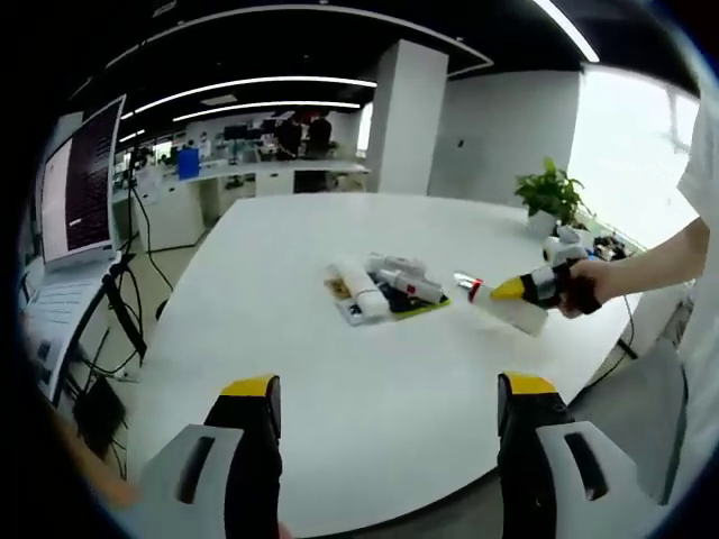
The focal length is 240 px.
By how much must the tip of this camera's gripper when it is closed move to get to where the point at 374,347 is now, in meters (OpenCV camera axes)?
(-0.008, 0.045, 0.186)

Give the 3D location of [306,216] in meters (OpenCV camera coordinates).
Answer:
(-0.258, -0.204, 0.759)

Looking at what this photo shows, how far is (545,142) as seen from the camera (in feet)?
5.887

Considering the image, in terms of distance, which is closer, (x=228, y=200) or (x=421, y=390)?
(x=421, y=390)

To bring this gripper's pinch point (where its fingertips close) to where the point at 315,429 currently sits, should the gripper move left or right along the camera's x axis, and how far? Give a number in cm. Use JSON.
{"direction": "left", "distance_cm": 6.6}

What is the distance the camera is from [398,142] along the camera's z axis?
2495 millimetres

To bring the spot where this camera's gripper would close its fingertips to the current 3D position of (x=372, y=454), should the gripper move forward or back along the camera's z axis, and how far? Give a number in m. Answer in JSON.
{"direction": "forward", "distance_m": 0.059}

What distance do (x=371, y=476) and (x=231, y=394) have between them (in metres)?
0.169

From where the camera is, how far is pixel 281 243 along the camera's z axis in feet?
1.823

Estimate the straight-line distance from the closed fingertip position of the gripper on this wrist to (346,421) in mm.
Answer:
137

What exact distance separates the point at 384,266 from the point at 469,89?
355.8 cm

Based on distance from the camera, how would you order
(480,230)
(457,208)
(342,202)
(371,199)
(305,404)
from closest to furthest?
1. (305,404)
2. (480,230)
3. (342,202)
4. (371,199)
5. (457,208)

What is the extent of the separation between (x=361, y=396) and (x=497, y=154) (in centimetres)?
307.1

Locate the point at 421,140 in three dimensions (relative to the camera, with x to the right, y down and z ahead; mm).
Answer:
(487, -1678, 2581)

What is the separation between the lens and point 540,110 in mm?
1694

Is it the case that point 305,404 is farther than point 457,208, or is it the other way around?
point 457,208

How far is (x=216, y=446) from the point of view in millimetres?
44

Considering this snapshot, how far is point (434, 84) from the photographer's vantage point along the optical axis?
7.043 ft

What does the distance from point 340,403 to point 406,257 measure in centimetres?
38.7

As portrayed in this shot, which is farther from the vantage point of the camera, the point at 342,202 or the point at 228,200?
the point at 228,200

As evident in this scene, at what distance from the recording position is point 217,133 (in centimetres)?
377.8

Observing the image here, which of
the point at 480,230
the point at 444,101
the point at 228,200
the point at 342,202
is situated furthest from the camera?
the point at 228,200

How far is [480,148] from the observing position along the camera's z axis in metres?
2.605

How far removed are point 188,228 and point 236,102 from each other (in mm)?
4221

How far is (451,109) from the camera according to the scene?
2.862 m

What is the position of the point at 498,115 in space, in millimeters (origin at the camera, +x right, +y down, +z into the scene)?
(1451, -2023, 2215)

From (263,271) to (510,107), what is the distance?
10.288ft
